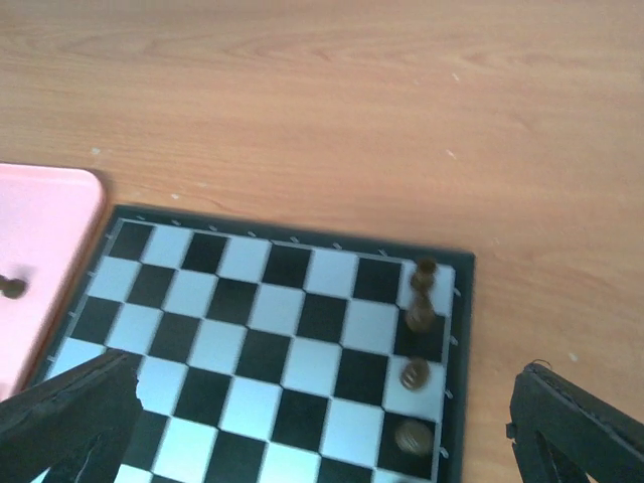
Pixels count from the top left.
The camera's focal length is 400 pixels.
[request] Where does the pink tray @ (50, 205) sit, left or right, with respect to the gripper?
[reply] left
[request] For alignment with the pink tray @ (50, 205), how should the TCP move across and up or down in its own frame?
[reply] left 245 mm, down 50 mm
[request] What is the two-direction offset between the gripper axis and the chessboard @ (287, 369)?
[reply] left 25 mm, down 109 mm
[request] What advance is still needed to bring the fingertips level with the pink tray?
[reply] ~248 mm
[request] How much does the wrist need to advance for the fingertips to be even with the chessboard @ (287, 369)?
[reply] ~117 mm
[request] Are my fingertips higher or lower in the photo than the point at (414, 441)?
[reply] higher
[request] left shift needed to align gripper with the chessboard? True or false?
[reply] true
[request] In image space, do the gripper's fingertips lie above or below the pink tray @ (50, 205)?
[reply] below
